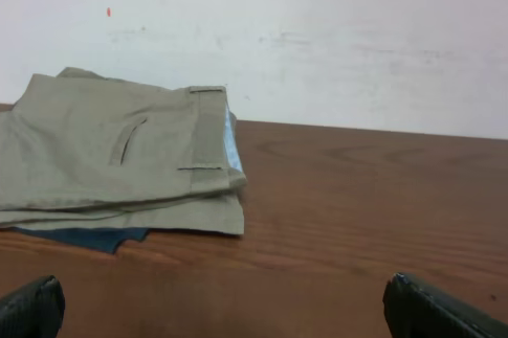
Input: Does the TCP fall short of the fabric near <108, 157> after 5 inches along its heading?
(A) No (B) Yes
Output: B
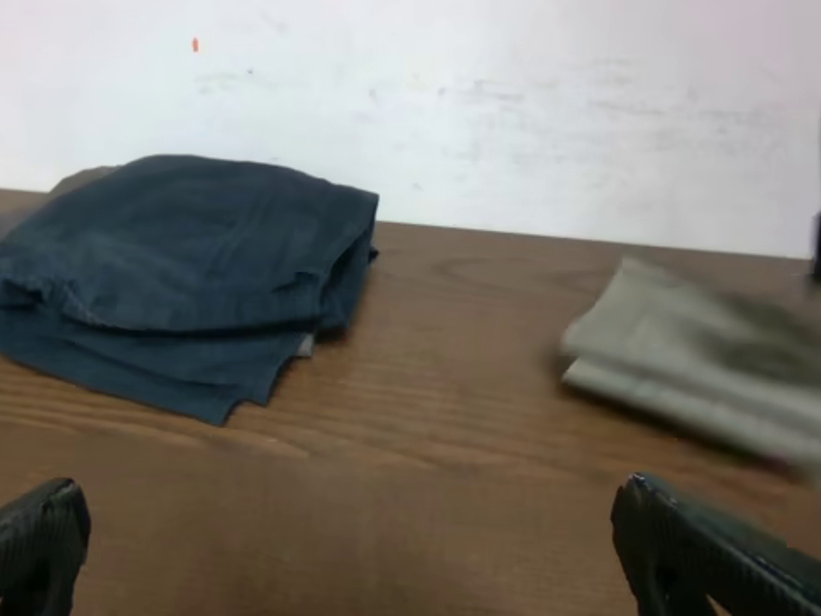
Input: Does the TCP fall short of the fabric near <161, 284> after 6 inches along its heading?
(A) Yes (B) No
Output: A
